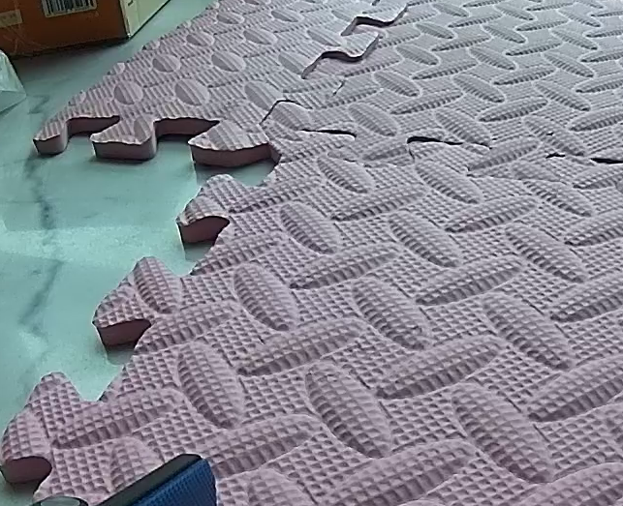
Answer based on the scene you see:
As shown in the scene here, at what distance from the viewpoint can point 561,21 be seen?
0.383 metres

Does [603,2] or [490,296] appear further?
[603,2]

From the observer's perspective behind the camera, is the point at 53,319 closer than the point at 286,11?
Yes

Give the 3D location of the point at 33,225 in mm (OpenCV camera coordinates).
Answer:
(-120, -12, 294)

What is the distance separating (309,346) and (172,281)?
0.191 ft

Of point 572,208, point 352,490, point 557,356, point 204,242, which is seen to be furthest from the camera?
point 204,242

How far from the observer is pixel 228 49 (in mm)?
394

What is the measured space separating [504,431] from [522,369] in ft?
0.071

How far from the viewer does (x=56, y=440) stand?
18.2 centimetres

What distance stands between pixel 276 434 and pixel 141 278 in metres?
0.087

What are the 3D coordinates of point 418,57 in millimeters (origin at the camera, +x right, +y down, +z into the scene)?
(52, -101, 357)

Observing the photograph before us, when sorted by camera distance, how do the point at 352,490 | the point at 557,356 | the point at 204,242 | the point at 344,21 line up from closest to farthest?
1. the point at 352,490
2. the point at 557,356
3. the point at 204,242
4. the point at 344,21

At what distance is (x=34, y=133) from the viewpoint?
371mm

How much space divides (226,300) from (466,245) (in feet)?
0.258

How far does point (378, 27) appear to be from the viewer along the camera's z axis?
0.407 meters

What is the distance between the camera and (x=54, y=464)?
17.6 cm

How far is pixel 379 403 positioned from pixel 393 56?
0.232 m

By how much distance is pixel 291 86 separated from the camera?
0.344 meters

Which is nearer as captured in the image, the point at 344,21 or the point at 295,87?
the point at 295,87

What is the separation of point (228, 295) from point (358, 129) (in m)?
0.114

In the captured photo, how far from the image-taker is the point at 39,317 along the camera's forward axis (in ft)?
0.795

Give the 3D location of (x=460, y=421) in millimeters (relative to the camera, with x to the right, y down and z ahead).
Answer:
(36, 42, 172)

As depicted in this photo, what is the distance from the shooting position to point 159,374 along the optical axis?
0.199 meters
